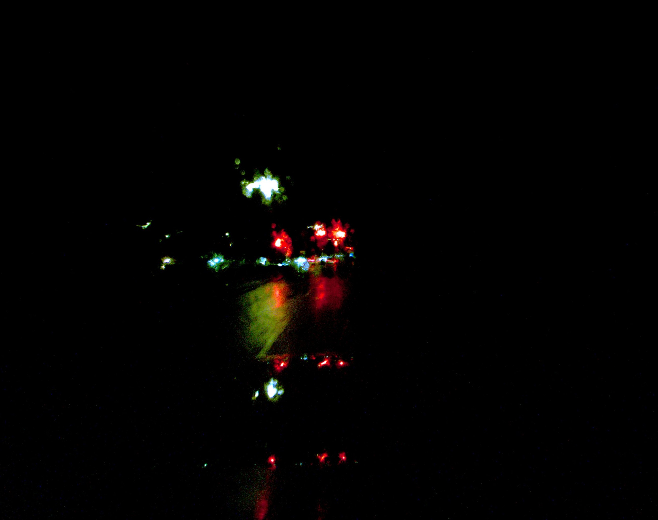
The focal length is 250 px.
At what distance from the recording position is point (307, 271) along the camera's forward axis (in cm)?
5619

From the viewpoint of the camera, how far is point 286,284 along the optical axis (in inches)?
571

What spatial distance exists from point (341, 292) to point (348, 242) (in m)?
35.7

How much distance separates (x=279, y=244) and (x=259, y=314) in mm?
28694

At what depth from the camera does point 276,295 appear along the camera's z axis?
9908 mm

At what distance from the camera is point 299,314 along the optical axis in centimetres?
689

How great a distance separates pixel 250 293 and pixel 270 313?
4.14m

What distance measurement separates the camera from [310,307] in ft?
25.1

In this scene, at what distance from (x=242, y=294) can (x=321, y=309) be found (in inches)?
179

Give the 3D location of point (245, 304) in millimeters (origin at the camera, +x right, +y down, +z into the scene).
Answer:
(-2941, 1513, 8177)

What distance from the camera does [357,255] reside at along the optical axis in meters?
46.5

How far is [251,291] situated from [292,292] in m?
1.92

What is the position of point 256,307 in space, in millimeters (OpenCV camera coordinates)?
(-2370, 1500, 7587)

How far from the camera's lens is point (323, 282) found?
620 inches

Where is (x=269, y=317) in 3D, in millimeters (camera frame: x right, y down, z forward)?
(-1662, 1518, 6389)

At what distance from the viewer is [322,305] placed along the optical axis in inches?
312

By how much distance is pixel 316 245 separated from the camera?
185 feet
